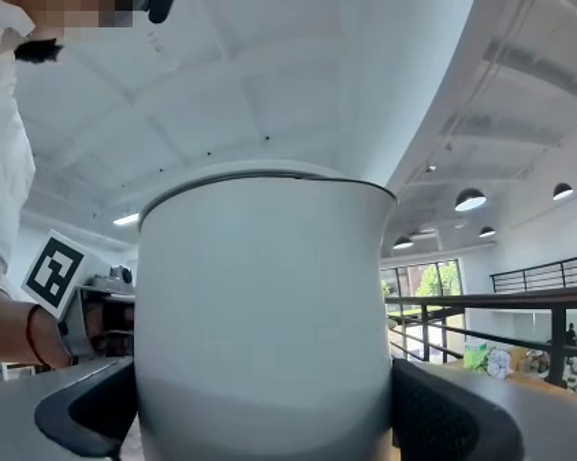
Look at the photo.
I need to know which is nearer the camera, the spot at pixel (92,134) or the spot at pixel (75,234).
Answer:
the spot at pixel (92,134)
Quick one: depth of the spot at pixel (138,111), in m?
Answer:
2.36 m
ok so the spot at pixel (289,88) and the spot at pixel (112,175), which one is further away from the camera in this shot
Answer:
the spot at pixel (112,175)
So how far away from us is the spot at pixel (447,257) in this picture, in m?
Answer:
5.44 m
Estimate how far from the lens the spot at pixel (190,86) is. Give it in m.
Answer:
2.30 m
